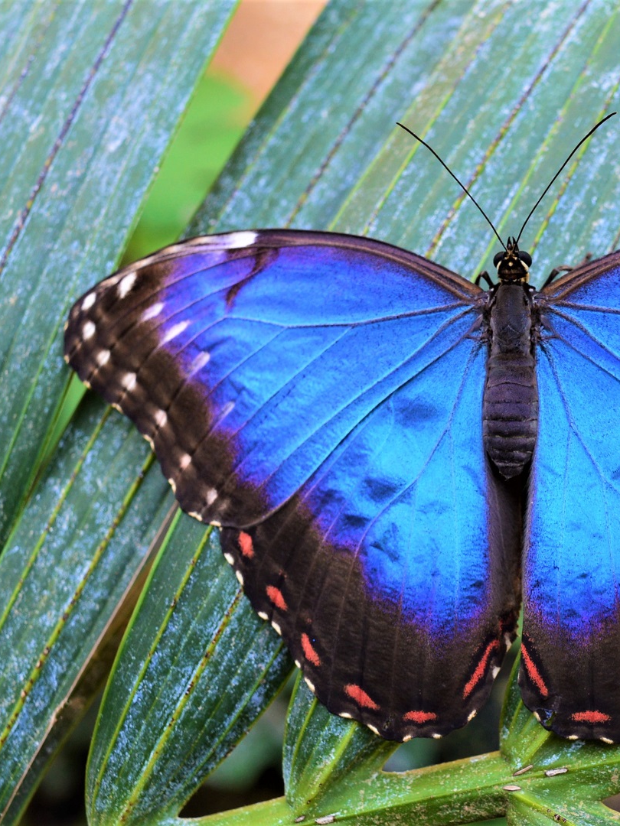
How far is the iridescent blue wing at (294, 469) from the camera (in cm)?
23.7
